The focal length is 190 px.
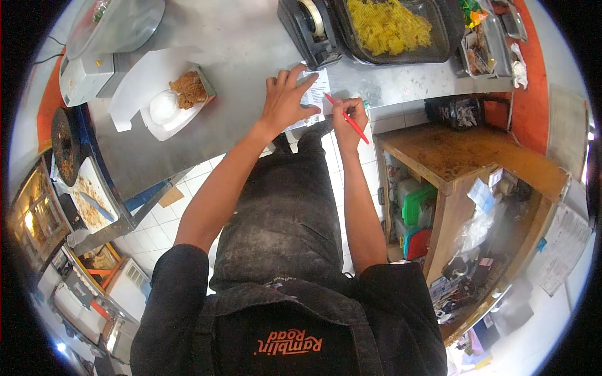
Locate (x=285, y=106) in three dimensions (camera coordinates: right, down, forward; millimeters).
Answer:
(-42, -156, 367)

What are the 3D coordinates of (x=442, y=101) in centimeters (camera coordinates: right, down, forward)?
(95.1, -57.1, 101.4)

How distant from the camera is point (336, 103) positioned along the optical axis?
1.235 ft

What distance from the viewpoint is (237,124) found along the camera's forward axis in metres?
0.439

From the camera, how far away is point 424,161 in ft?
2.603

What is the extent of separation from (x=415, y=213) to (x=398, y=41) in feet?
3.636

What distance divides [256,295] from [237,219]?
0.276m

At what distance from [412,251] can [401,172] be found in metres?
0.642

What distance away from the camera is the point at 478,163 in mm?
642

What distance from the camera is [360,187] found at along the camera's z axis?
39.6cm

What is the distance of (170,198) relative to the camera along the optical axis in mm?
1102

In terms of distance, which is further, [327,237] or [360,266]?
[327,237]

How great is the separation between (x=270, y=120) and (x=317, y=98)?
0.134 m

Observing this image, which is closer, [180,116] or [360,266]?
[360,266]

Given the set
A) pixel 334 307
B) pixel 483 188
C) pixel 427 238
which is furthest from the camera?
pixel 427 238

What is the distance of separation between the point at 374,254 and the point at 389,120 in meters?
1.217

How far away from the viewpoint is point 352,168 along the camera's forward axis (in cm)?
40.7

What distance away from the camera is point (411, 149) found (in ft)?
3.091

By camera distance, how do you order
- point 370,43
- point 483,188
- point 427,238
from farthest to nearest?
point 427,238 > point 483,188 > point 370,43

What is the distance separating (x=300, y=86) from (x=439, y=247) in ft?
3.188

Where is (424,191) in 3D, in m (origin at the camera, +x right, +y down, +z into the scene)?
(0.760, 0.055, 1.070)

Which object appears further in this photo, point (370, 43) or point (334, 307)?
point (370, 43)

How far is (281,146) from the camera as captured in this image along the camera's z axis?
4.139ft
